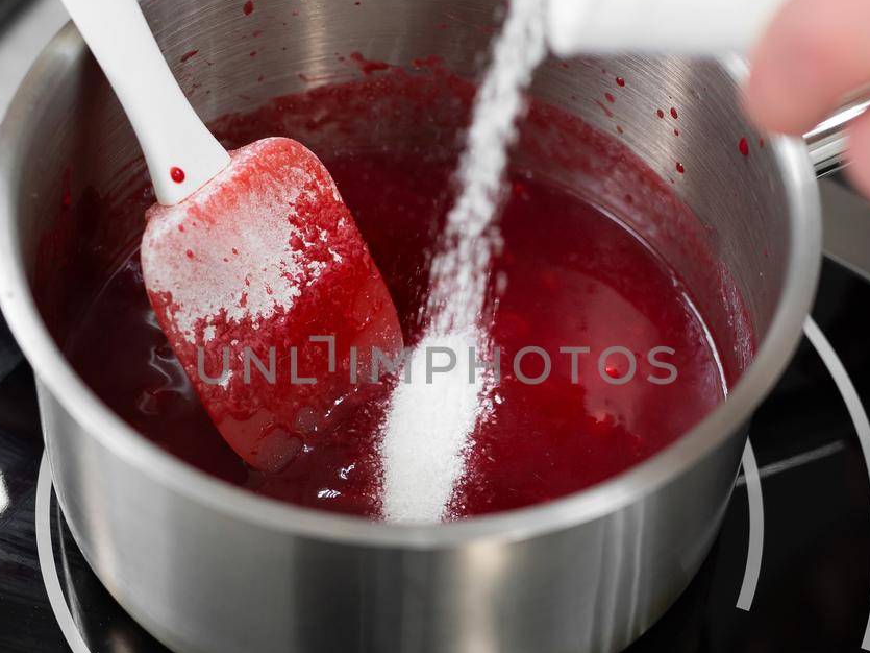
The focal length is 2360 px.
**Question:** What's the distance to the saucepan rim seen at (338,522) from the camera position?
[1] 40 centimeters
[2] 9 centimeters
[3] 19 centimeters
**Answer:** 1

**Question:** please estimate depth for pixel (656,398)
[1] 34 centimeters
[2] 22 centimeters
[3] 52 centimeters
**Answer:** 3

**Question:** Verify: pixel (555,525) has smaller depth from the camera than pixel (55,593).
[1] Yes
[2] No
**Answer:** 1

**Question:** Based on this photo, what's the distance between the saucepan rim seen at (338,522) and the red-stained spatula blade seen at (267,298)?
[1] 34 centimeters
[2] 61 centimeters
[3] 11 centimeters
[4] 19 centimeters
**Answer:** 3

